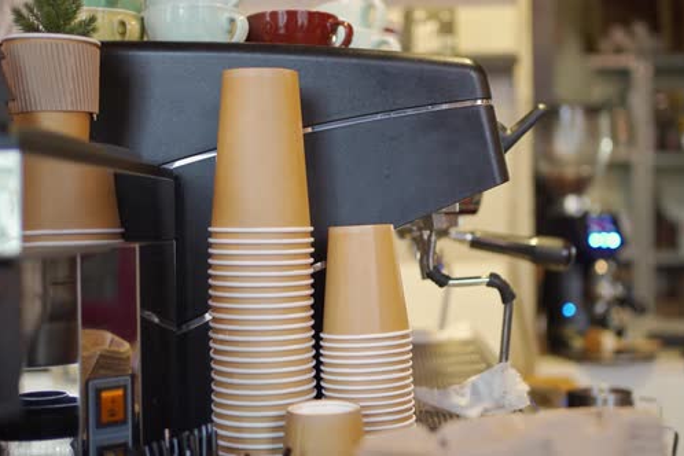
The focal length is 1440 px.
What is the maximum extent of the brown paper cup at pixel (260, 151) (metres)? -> 0.14 meters.
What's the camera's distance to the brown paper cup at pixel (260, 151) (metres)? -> Close to 1.24 meters.
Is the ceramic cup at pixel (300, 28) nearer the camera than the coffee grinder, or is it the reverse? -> Looks like the ceramic cup.
